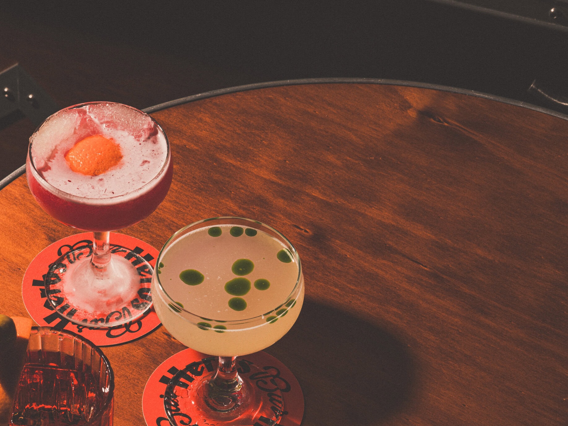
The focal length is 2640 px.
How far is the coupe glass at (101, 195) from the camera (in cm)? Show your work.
Endpoints: (88, 103), (125, 324)
Actual size ~ 13.3 cm
Size in pixels = sqrt((125 - 88)**2 + (324 - 103)**2) = 224 px
Depth = focal length * actual size / size in pixels = 2640 * 13.3 / 224 = 156.8 cm
